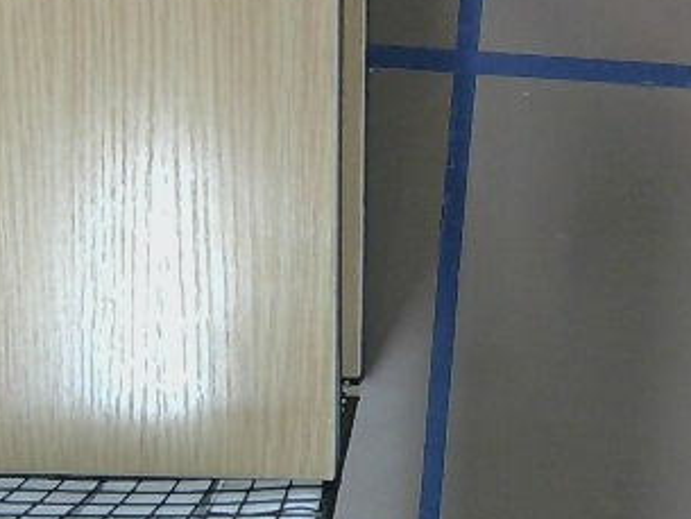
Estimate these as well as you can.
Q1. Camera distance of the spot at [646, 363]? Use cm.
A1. About 47 cm.

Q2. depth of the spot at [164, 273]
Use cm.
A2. About 41 cm.

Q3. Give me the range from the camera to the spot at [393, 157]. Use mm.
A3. About 470 mm.

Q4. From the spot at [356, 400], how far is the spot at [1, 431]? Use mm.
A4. About 151 mm.

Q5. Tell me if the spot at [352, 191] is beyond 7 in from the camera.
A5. Yep.

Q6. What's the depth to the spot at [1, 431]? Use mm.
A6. About 418 mm.

